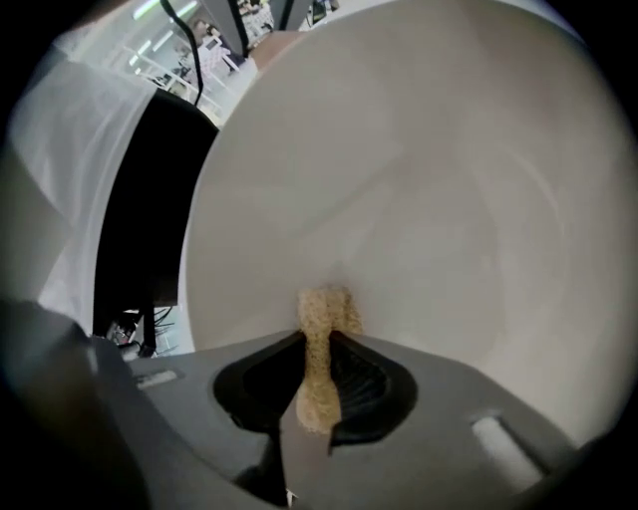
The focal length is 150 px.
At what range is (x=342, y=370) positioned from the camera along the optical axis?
8.1 cm

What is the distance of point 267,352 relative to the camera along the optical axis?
2.66 inches

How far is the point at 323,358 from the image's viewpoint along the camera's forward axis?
0.313 ft

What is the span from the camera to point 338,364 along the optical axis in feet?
0.283

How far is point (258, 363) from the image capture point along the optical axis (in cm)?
5.6

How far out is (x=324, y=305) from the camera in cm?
10.8

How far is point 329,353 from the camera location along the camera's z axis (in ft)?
0.314

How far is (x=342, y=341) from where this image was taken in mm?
87

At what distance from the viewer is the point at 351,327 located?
0.359 ft
